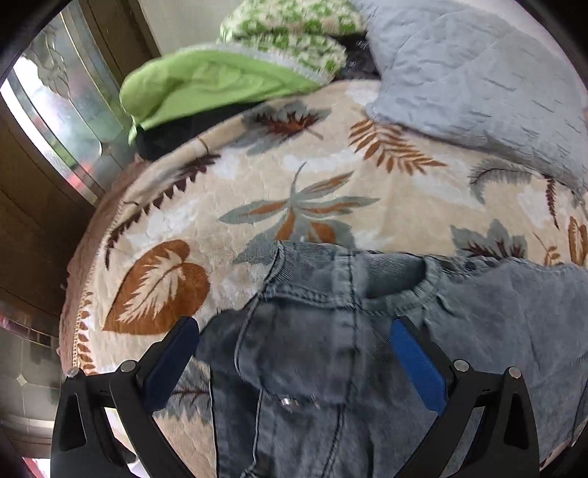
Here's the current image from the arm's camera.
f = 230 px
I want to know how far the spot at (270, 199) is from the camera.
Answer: 26 cm.
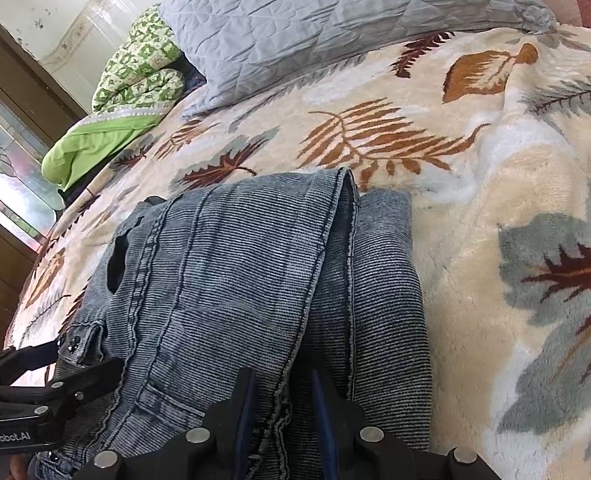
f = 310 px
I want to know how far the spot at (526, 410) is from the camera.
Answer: 8 cm.
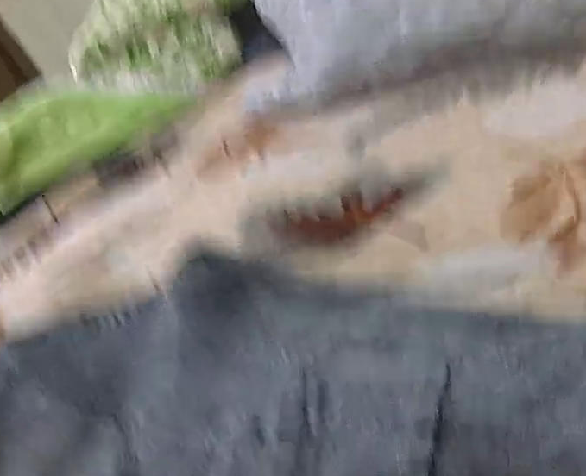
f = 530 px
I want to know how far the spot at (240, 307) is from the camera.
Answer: 26 cm.
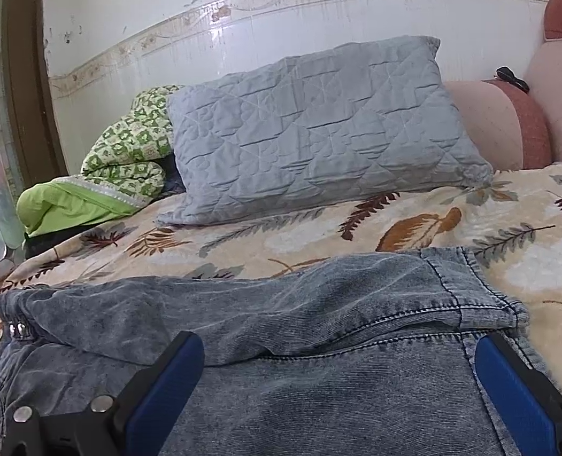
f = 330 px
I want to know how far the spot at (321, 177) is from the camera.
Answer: 58 cm.
